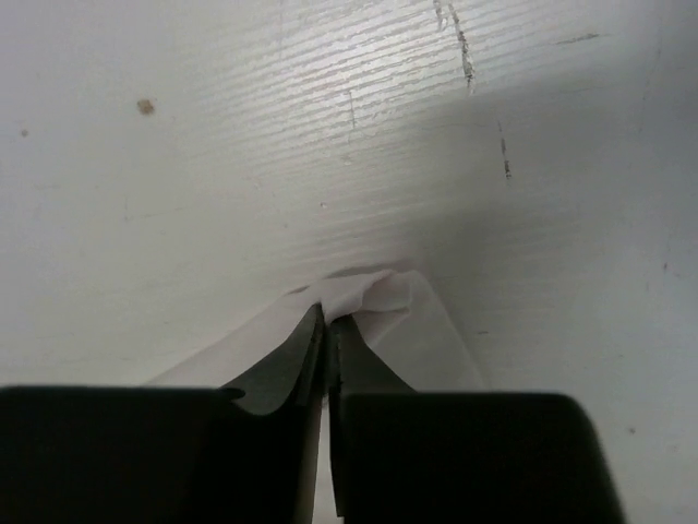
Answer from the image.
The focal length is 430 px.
Find the white cloth. Give the pixel, then the depth in centimetres.
=> column 375, row 293, 15.7 cm
How distant is point column 169, row 49 from point column 29, row 121 in centimetres?
=> 6.7 cm
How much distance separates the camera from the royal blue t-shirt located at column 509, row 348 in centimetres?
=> Not found
